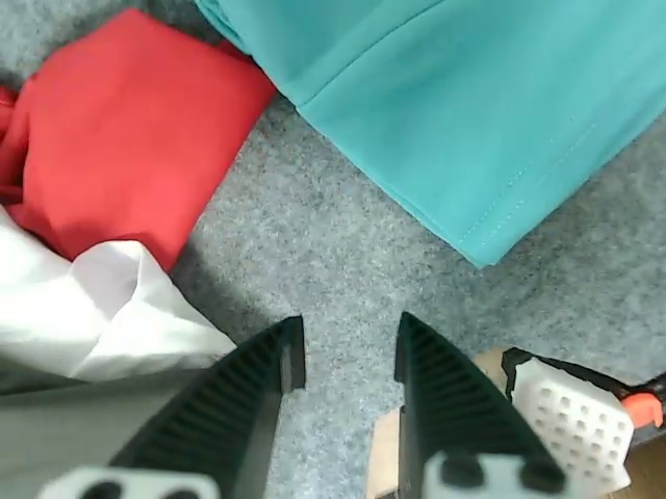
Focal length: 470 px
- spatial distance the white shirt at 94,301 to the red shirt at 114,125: 0.05 metres
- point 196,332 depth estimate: 0.17 metres
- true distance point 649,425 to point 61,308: 0.27 metres
